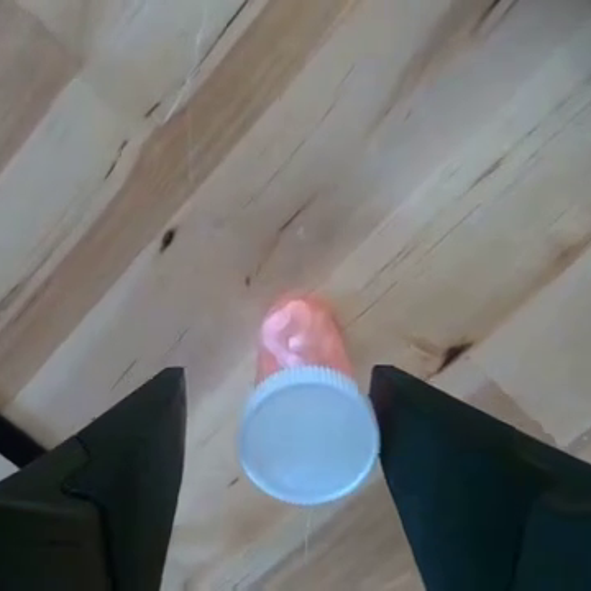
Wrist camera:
Estimate the sideways and vertical offset of the small red-pink medicine bottle from the gripper's line of sight.
Move 0.3 centimeters to the right and 0.4 centimeters down to align with the small red-pink medicine bottle.
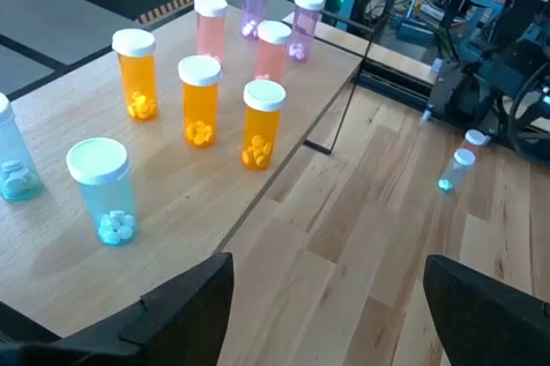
Estimate the sideways and vertical offset of the pink medicine bottle at pixel (209, 19) from the gripper's line of sight.
Move 8.9 centimeters to the left and 9.8 centimeters up to align with the pink medicine bottle at pixel (209, 19).
